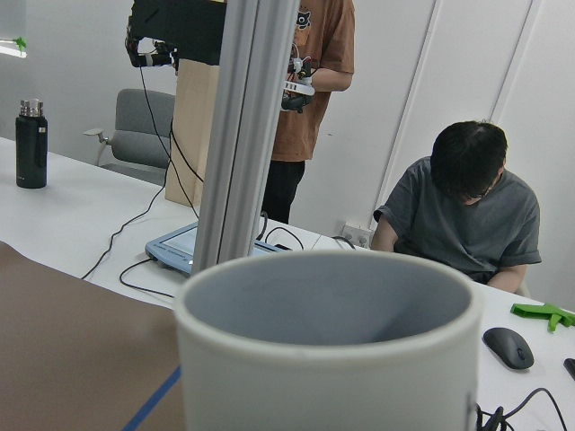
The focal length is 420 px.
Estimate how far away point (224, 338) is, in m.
0.10
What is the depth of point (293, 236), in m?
1.13
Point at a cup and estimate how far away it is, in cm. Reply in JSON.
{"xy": [334, 340], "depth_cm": 15.7}
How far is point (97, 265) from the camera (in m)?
0.81
